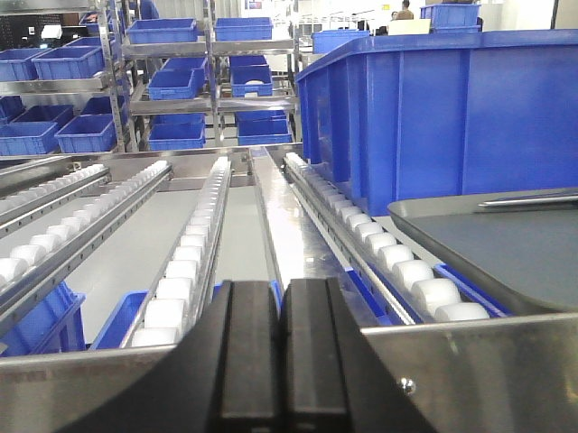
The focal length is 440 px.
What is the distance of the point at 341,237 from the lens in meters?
0.47

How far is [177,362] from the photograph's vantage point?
0.258 ft

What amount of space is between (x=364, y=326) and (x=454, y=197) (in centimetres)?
24.5

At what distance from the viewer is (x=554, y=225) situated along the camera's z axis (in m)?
0.39

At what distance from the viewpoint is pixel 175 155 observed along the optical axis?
3.658 ft

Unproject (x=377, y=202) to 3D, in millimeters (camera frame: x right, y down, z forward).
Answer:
(101, 7, 451)

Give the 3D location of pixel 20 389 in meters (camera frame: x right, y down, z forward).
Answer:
(-0.096, 0.072, 0.167)

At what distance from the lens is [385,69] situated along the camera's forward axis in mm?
416

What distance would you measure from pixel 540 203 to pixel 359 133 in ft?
0.60

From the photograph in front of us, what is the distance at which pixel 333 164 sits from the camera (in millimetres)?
599

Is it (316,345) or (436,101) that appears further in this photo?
(436,101)

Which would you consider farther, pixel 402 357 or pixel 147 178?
pixel 147 178

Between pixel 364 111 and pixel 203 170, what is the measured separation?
74.8cm

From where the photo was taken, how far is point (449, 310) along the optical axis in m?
0.26

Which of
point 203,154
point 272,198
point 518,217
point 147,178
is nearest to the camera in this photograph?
point 518,217

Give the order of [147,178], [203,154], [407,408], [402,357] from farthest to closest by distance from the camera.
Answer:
[203,154] > [147,178] > [402,357] > [407,408]

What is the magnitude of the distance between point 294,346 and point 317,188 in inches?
22.78

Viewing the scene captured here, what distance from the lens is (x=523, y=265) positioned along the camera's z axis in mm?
312

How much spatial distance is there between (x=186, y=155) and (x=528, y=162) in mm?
831

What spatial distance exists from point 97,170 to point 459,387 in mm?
998

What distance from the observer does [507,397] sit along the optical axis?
0.576 ft

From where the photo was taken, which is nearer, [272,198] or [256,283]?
[256,283]

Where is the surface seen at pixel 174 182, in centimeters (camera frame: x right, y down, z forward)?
(-25.8, -3.3, 112.1)
